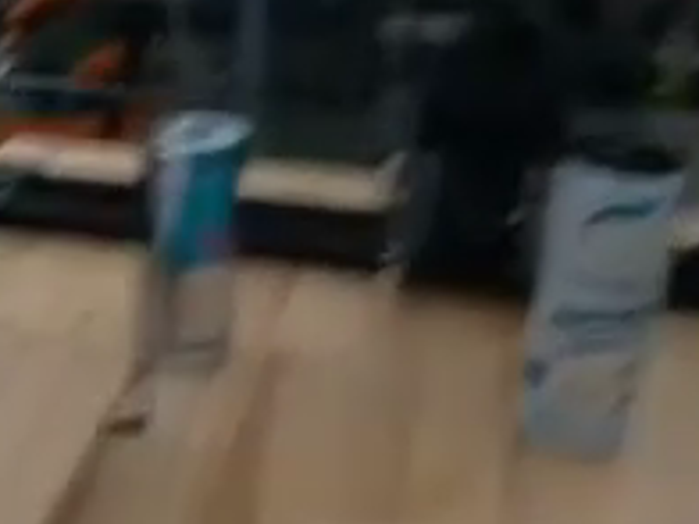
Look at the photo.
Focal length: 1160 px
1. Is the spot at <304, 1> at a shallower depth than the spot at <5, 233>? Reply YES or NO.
NO
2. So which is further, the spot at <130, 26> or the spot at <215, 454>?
spot at <130, 26>
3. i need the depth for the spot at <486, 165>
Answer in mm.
749
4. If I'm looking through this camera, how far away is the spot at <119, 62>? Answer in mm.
2940
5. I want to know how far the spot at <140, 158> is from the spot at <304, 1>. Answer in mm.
2464
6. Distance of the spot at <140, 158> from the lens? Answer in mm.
965
